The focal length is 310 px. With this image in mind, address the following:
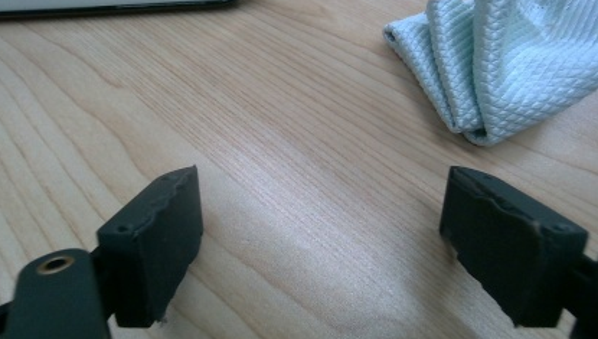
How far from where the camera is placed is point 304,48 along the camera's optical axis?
14.1 cm

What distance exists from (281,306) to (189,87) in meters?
0.093

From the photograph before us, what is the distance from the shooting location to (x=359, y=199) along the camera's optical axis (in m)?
0.105

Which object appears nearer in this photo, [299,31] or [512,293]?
[512,293]

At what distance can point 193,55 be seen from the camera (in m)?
0.138

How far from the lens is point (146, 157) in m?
0.113

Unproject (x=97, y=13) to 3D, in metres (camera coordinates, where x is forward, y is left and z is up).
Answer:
(0.151, 0.099, 0.076)

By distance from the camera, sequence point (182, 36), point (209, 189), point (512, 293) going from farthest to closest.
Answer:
1. point (182, 36)
2. point (209, 189)
3. point (512, 293)

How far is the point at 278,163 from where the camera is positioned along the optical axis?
112 millimetres

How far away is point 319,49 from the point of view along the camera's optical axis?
0.140 m

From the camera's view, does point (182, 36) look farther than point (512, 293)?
Yes

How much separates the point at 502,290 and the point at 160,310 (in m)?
0.073

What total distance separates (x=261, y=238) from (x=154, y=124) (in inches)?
2.46

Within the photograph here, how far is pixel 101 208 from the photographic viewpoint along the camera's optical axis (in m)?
0.103

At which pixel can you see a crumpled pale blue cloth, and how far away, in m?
(496, 61), 0.107 m

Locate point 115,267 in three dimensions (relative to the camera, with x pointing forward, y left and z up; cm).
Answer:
(5.9, 3.5, -1.9)

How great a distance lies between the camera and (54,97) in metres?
0.126

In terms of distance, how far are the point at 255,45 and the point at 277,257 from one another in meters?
0.096
